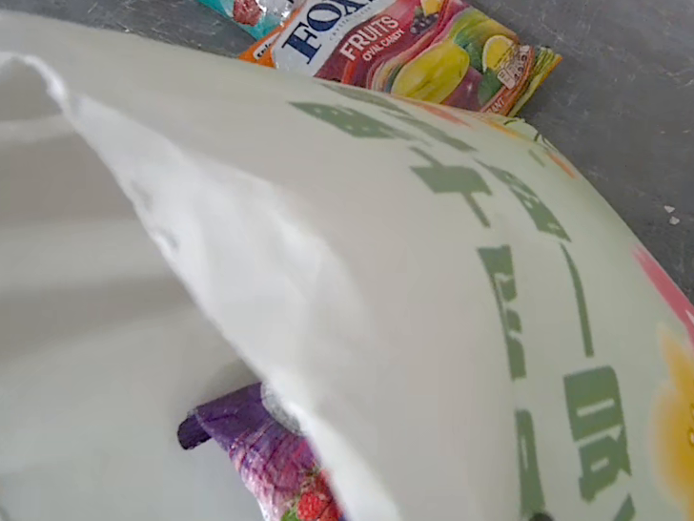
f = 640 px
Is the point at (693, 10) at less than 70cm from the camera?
Yep.
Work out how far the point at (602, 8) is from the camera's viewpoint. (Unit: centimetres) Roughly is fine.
Close to 39cm.
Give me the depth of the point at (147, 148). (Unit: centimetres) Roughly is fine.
8cm.
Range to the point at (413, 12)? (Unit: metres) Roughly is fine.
Approximately 0.39m.
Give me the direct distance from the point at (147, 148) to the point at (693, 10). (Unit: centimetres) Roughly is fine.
It's about 42cm.
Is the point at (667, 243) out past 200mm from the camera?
Yep.
